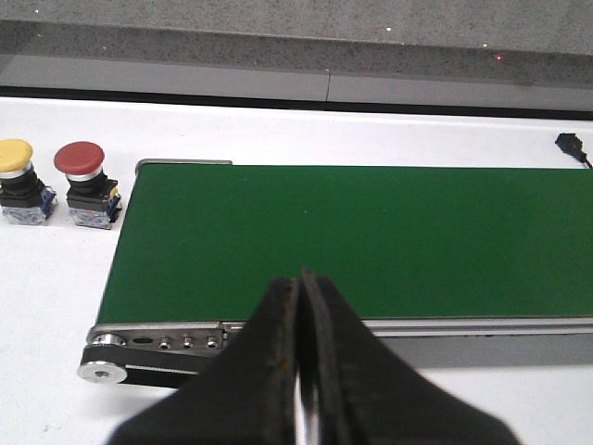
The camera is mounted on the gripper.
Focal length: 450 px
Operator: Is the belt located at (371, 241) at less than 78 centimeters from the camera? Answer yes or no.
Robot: yes
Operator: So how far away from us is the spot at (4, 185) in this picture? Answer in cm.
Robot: The depth of the spot at (4, 185) is 38.3 centimeters.
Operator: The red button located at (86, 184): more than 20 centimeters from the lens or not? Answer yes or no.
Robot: yes
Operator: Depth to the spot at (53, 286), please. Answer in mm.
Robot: The spot at (53, 286) appears at a camera distance of 374 millimeters.
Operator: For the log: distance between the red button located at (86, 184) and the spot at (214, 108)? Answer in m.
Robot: Straight-line distance, the red button located at (86, 184) to the spot at (214, 108): 0.222 meters.
